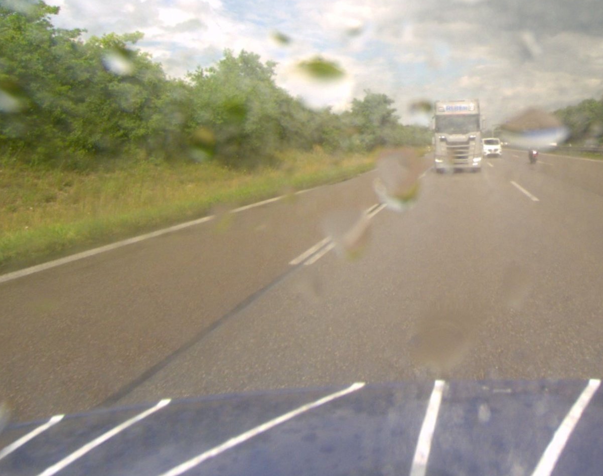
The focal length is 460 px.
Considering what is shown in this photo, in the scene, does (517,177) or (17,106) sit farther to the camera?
(517,177)

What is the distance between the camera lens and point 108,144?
20.0 m

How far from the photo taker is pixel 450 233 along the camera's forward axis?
26.8ft

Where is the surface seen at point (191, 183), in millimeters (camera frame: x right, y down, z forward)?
(-4403, -2480, 22256)

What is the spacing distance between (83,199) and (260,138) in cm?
1366

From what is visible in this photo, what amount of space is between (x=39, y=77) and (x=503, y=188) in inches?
632

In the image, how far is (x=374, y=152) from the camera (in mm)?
61052

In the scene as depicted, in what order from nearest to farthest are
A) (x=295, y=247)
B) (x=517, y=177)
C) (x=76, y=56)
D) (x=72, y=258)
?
(x=295, y=247), (x=72, y=258), (x=517, y=177), (x=76, y=56)

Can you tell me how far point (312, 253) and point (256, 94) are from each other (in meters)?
24.0

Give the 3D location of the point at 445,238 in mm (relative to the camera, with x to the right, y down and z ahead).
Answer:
(2493, 69, 7728)

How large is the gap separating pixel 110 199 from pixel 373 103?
1962 inches

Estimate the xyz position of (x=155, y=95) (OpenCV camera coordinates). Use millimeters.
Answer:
(-6019, -6316, 21982)

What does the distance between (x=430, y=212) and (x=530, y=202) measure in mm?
2971

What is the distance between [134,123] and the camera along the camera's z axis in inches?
842

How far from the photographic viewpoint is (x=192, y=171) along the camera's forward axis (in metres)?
23.7

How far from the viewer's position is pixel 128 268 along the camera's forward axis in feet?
25.2

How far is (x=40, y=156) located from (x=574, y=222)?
16.2 m

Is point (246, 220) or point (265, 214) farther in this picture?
point (265, 214)

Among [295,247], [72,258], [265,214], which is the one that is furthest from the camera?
[265,214]

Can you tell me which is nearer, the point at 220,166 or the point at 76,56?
the point at 76,56

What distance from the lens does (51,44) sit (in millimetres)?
19780

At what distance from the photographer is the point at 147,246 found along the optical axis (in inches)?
365

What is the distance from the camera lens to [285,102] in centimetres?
3604
